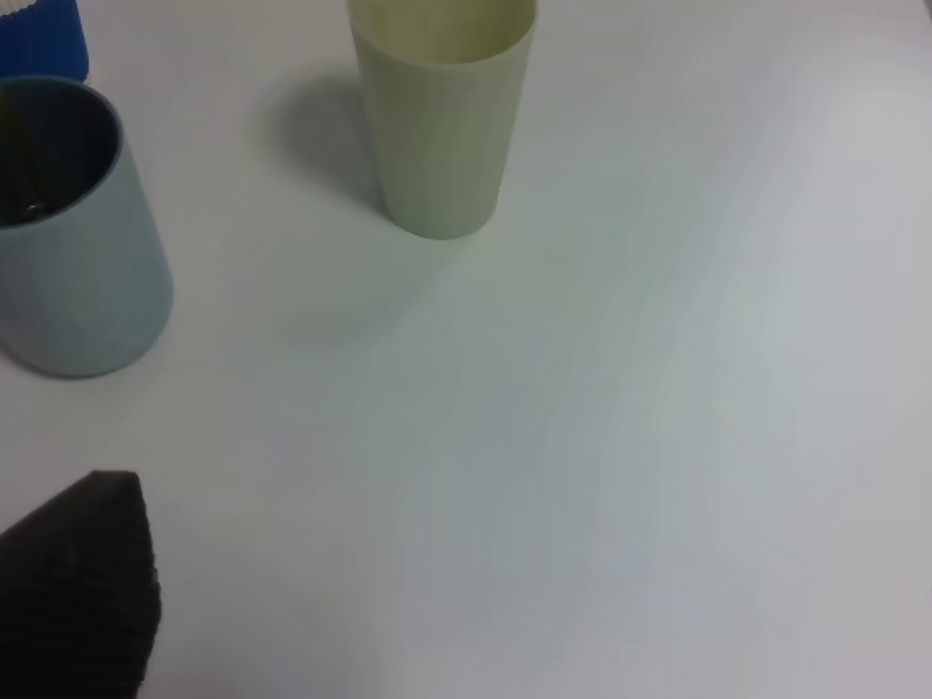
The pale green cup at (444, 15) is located 13 inches from the end effector's fingertips.
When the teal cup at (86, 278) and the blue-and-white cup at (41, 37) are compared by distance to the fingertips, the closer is the teal cup.
